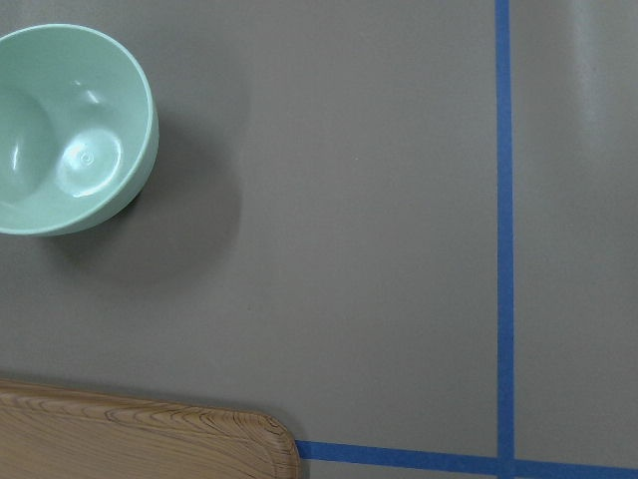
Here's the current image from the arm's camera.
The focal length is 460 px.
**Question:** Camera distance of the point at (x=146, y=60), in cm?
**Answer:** Around 34.1 centimeters

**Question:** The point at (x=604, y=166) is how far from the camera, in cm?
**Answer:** Around 30.9 centimeters

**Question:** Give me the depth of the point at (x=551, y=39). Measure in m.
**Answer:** Around 0.332 meters

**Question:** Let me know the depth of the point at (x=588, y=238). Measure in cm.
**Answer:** Around 29.9 centimeters

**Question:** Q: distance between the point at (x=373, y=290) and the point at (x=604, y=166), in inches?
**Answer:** Around 7.0 inches

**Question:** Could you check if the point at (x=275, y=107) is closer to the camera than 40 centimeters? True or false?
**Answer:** True

